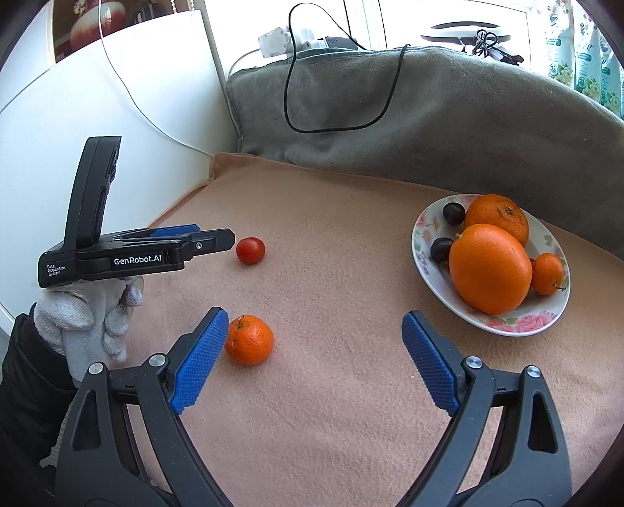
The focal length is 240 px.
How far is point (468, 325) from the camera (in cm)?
16.3
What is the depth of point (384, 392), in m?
0.143
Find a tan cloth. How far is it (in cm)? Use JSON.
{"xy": [336, 421], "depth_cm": 13.2}
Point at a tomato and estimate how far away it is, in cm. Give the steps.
Position in the image: (250, 249)
Opposite edges: (236, 251), (265, 251)
Size in the image = 265 − 236 = 29 px
Actual size ≈ 3.3 cm
Depth = focal length × actual size ÷ size in the image = 240 × 3.3 ÷ 29 = 27.3 cm
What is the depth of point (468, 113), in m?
0.184
